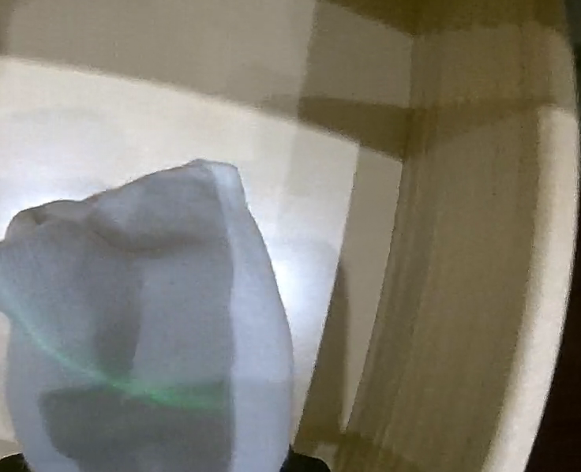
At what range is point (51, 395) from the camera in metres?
0.069

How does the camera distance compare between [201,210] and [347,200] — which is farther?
[347,200]

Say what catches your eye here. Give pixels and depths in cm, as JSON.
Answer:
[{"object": "white underwear", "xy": [155, 356], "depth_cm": 7.5}]

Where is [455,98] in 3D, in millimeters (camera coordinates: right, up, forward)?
(57, 46, 152)

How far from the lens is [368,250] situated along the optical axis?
6.36 inches

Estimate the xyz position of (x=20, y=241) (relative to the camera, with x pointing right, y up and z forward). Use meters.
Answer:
(-0.043, 0.000, 0.070)

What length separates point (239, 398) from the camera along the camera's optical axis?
0.262ft

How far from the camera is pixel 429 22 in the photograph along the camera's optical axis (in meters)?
0.174

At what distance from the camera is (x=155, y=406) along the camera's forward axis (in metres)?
0.074

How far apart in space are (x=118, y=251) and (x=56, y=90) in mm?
84

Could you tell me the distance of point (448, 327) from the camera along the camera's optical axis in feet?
0.432

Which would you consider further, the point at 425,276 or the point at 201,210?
the point at 425,276

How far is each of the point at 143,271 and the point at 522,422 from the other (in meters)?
0.088

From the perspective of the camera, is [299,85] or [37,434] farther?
[299,85]

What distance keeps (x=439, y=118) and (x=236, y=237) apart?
0.352ft

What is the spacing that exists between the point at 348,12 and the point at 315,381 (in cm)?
13.0

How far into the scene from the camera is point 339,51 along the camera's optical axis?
164 millimetres

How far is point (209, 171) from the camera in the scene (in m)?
0.086
